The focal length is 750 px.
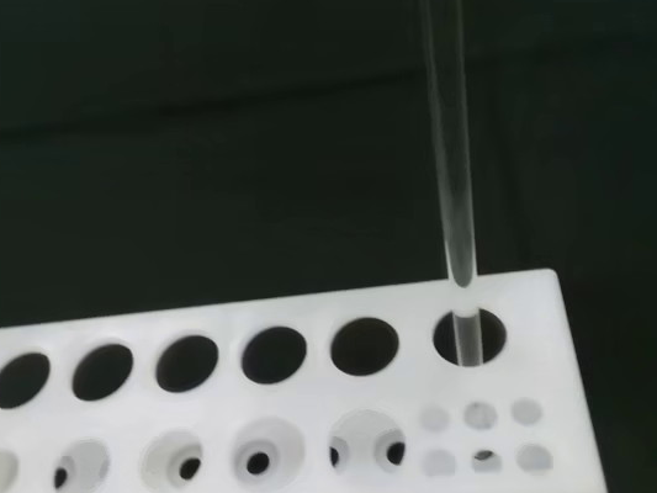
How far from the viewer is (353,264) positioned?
361 millimetres

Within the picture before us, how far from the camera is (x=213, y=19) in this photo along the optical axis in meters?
0.507

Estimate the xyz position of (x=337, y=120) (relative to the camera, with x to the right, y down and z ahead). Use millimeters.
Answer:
(5, -71, 425)

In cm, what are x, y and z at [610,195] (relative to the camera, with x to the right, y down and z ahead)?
(13.2, -2.4, 35.7)

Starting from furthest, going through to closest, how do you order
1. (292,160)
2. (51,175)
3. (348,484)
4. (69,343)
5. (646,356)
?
(51,175), (292,160), (646,356), (69,343), (348,484)

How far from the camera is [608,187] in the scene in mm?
360

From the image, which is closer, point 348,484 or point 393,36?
point 348,484

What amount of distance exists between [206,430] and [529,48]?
30.5cm

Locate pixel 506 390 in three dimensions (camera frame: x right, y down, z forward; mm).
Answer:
(50, 40, 211)

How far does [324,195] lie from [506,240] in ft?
0.316

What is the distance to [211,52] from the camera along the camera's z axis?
0.485 metres

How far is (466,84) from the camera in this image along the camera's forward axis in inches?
16.62

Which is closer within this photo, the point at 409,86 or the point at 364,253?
the point at 364,253

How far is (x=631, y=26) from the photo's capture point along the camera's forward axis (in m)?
0.425

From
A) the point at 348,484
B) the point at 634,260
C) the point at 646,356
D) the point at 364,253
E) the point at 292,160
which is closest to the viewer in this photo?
the point at 348,484

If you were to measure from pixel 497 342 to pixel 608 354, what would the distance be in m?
0.102

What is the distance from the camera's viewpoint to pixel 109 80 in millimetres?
488

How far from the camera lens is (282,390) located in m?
0.225

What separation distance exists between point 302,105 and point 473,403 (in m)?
0.265

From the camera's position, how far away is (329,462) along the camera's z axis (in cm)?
20.9

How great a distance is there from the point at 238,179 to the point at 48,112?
153 millimetres

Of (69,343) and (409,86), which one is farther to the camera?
(409,86)

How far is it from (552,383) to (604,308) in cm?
12.5
